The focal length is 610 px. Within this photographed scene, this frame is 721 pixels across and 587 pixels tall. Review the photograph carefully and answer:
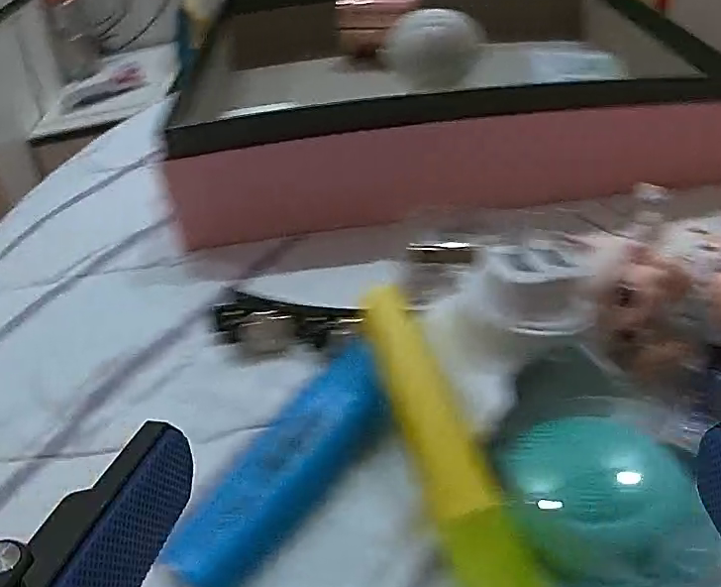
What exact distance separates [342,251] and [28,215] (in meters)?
0.186

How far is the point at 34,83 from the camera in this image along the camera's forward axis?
43.31 inches

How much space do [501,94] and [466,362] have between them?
12.6 cm

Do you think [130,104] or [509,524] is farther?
[130,104]

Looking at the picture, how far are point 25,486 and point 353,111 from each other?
0.612 ft

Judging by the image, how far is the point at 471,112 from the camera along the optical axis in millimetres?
239

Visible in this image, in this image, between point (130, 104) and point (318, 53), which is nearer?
point (318, 53)

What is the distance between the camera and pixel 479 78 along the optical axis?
36.7cm

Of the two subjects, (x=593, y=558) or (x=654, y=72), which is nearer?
(x=593, y=558)

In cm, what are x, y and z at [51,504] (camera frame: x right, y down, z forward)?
(-10.1, 6.9, 17.1)

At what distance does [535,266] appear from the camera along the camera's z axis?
0.161m

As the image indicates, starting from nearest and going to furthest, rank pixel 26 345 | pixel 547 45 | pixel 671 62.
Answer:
pixel 26 345, pixel 671 62, pixel 547 45

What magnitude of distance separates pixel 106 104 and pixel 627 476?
1.212 m

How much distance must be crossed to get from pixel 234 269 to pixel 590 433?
16.2cm

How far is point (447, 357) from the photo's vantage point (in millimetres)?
169

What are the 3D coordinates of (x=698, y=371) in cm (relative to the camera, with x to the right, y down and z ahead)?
(11.1, 2.8, 18.0)

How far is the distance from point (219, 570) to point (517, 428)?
0.088 m

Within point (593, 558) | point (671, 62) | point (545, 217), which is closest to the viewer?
point (593, 558)

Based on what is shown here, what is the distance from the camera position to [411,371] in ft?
0.532

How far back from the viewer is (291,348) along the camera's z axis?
0.215 m

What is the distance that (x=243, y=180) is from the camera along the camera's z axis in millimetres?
250

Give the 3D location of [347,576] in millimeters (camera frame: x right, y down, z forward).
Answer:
(-5, 75, 150)

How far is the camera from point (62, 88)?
1215 millimetres
